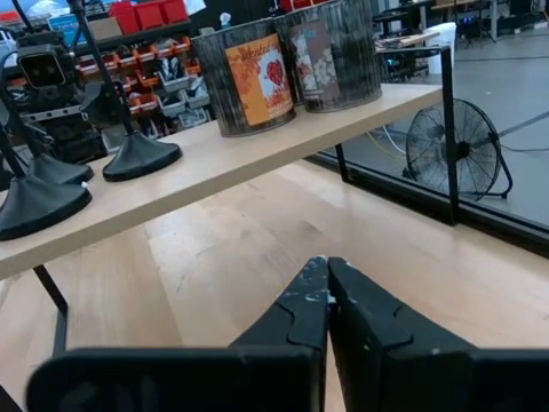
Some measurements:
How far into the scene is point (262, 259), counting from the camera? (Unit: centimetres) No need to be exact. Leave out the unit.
42
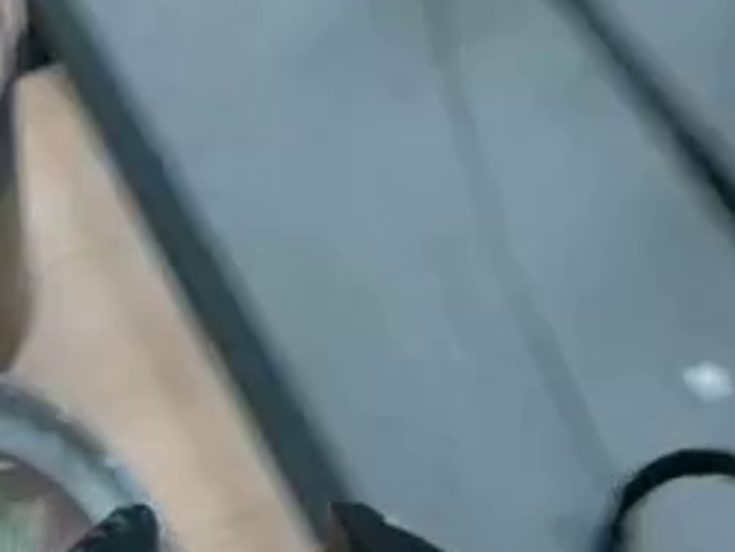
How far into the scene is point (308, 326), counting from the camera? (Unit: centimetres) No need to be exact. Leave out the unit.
135
